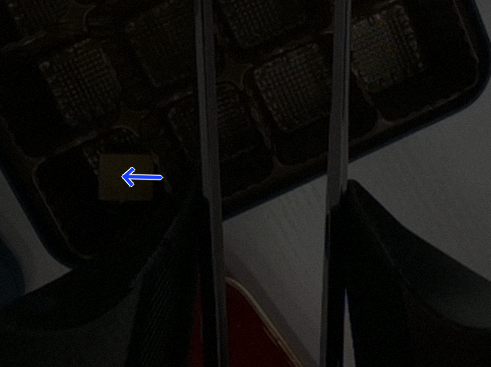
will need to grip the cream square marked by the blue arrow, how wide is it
roughly 2.3 cm
